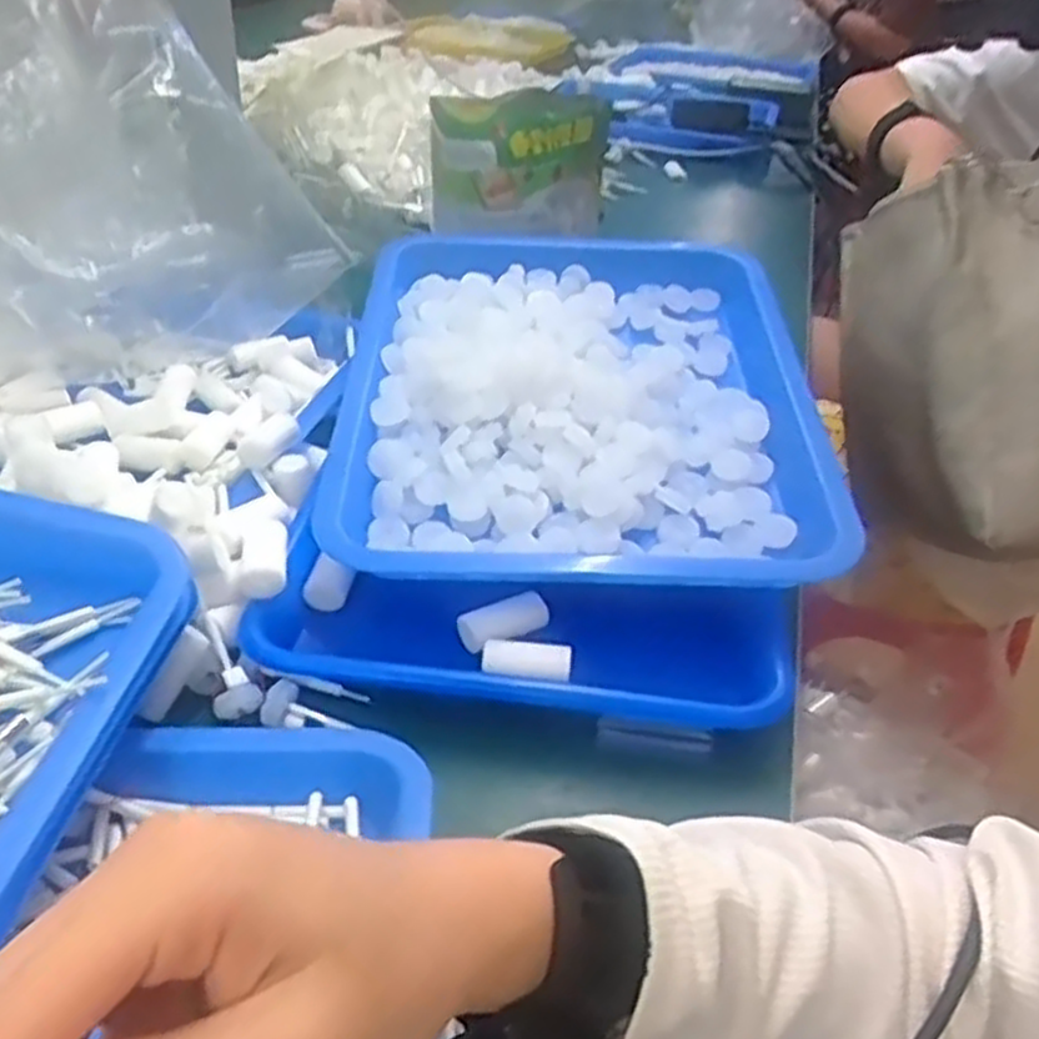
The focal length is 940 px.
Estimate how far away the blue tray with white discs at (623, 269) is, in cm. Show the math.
Endpoints: (312, 508), (860, 522)
Actual span ≈ 32.4 cm
Span in pixels = √((860 - 312)² + (522 - 508)²) = 548 px
Depth = focal length · actual span / span in pixels = 940 · 32.4 / 548 = 55.6 cm
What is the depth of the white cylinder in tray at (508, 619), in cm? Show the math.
Endpoints: (459, 637), (547, 605)
Actual span ≈ 4.5 cm
Span in pixels = √((547 - 459)² + (637 - 605)²) = 94 px
Depth = focal length · actual span / span in pixels = 940 · 4.5 / 94 = 45.0 cm
